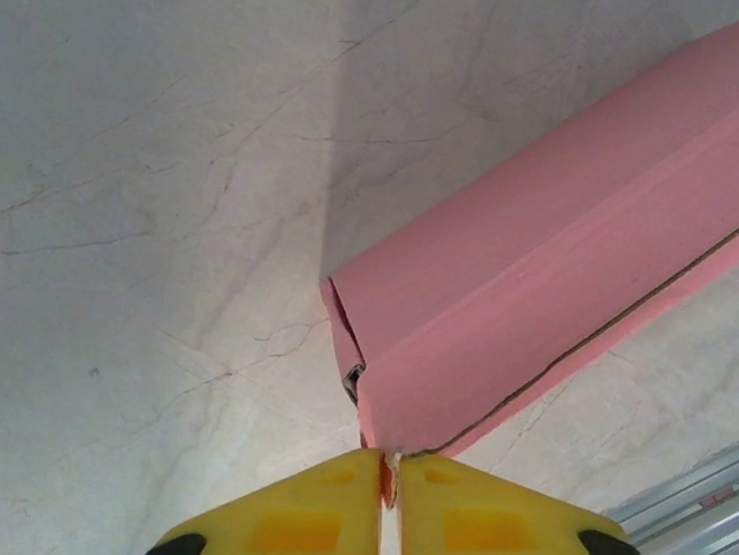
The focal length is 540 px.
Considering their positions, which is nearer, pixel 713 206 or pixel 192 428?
pixel 713 206

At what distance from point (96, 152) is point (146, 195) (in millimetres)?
25

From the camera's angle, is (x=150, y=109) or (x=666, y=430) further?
(x=666, y=430)

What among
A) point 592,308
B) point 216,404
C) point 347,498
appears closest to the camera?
point 347,498

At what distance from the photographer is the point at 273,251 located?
0.226 metres

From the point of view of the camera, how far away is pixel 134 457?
0.759 ft

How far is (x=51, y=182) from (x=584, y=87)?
0.225m

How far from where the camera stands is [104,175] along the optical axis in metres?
0.213

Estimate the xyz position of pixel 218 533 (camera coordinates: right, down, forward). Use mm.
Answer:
(-18, 31, 64)

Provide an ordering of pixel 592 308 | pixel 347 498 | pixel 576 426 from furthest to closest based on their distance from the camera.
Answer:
pixel 576 426
pixel 592 308
pixel 347 498

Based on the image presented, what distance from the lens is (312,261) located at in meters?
0.229

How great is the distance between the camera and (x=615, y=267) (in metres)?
0.106

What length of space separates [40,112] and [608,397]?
27.7 cm

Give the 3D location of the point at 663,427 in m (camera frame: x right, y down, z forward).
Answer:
(0.148, 0.076, 0.265)

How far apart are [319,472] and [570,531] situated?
0.036 meters

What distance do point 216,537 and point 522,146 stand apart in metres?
0.209

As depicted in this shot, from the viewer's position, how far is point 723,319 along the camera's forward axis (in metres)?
0.260

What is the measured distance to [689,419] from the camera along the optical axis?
26.6 cm

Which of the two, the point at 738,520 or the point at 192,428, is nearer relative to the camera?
the point at 192,428

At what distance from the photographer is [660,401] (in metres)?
0.262

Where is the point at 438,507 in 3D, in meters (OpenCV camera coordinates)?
(0.009, 0.030, 0.070)

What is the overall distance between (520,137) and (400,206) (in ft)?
0.201

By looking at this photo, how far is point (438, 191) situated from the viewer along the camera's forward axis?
0.231 meters
